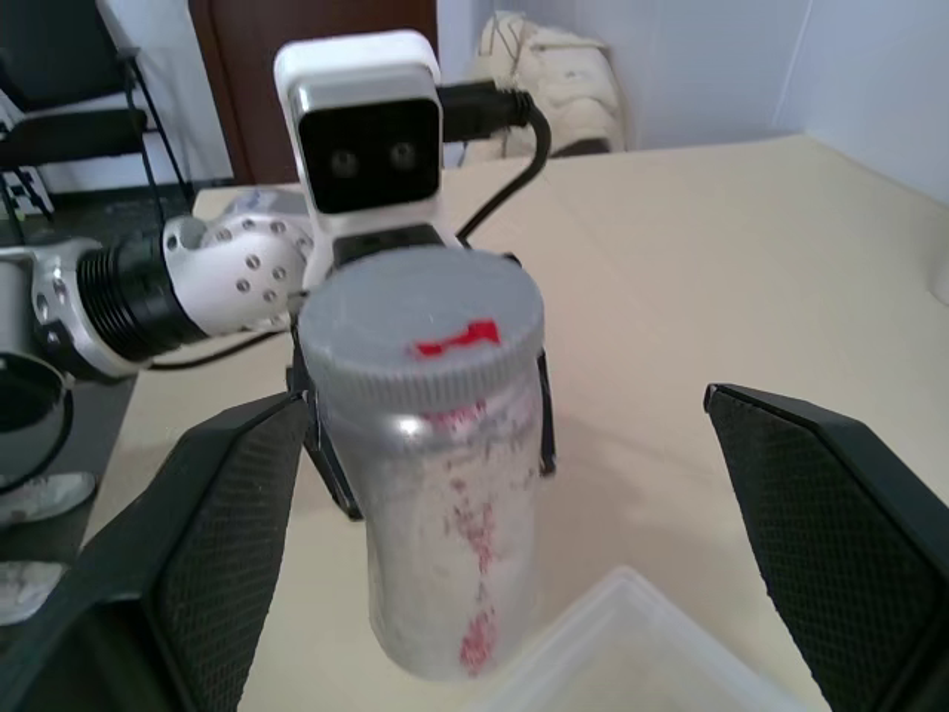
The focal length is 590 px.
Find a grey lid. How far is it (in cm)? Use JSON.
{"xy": [377, 325], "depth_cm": 10.1}
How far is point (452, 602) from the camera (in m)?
0.118
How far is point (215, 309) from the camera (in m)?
0.247
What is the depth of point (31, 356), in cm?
24.2
